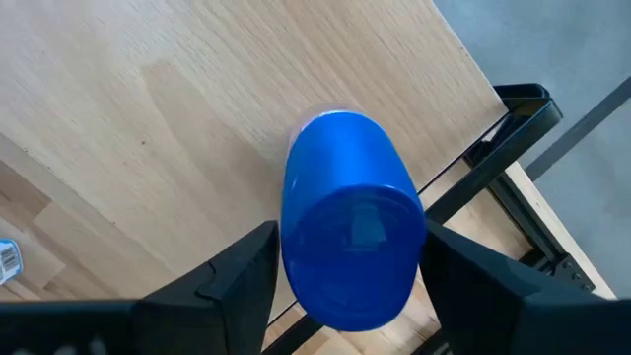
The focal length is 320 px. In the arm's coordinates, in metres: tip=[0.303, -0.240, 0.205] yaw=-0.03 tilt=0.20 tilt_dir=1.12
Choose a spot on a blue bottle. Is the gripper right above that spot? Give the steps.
Blue bottle: at (351, 232)
Where the gripper would land: (352, 232)
Error right in the picture ≈ -0.005 m
Error up in the picture ≈ 0.009 m
Picture right, in the arm's axes = (cos(yaw), sin(yaw)) = (cos(-0.03), sin(-0.03)) = (1.000, -0.030)
Picture up, in the arm's axes = (-sin(yaw), cos(yaw)) = (0.030, 1.000)
Move = error right × picture right + error up × picture up = -0.005 × (1.000, -0.030) + 0.009 × (0.030, 1.000) = (-0.005, 0.009) m
New position = tip + move = (0.303, -0.240) + (-0.005, 0.009) = (0.298, -0.231) m
Distance to move = √((-0.005)² + 0.009²) = 0.010 m
Lined up (within 0.02 m)? 0.010 < 0.02, so yes
